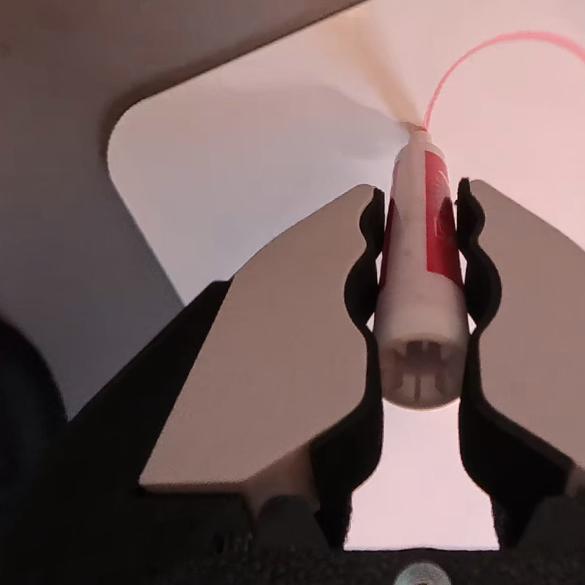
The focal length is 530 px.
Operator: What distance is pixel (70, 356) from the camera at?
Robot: I'd estimate 21.5 cm.
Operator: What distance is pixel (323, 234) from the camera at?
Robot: I'd estimate 10.8 cm.
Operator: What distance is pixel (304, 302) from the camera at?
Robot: I'd estimate 9.3 cm.
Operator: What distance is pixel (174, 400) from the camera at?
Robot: I'd estimate 8.1 cm.
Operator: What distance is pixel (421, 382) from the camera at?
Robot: I'd estimate 9.0 cm.
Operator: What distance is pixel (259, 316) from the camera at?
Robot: I'd estimate 9.2 cm.
